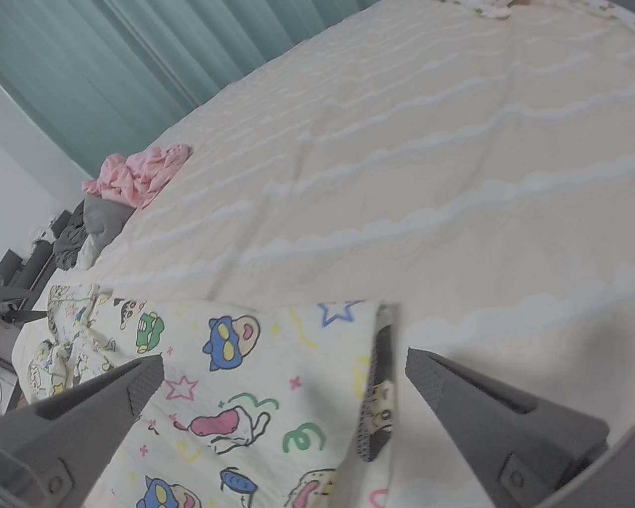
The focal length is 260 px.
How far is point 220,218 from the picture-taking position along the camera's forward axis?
0.297 m

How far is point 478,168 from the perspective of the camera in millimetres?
164

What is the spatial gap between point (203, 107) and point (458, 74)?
4.016 ft

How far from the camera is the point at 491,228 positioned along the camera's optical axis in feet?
0.461

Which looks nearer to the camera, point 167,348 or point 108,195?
point 167,348

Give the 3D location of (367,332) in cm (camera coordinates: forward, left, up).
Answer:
(13.0, -2.6, -3.9)

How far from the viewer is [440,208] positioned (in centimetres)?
16.5

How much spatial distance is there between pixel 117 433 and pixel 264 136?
1.362 ft

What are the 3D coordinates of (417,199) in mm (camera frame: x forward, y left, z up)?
(178, -72, 37)

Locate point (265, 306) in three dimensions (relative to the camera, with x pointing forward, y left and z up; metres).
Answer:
(0.188, 0.038, -0.040)

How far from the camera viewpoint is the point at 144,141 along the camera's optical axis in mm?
1651

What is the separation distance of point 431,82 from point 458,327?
0.270 metres

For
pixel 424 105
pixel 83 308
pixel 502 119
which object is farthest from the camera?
pixel 83 308

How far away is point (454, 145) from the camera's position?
18.6 cm

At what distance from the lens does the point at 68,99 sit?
1.250 m

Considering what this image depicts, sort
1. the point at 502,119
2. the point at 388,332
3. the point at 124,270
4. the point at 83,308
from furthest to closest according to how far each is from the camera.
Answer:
the point at 124,270 > the point at 83,308 > the point at 502,119 > the point at 388,332

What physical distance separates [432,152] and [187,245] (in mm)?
291

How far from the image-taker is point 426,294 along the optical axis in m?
0.141

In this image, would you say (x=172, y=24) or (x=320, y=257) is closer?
(x=320, y=257)

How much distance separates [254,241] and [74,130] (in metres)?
2.625

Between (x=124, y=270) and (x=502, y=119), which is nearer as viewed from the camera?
(x=502, y=119)

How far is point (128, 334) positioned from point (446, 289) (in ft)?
1.027

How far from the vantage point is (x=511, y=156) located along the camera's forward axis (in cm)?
15.4
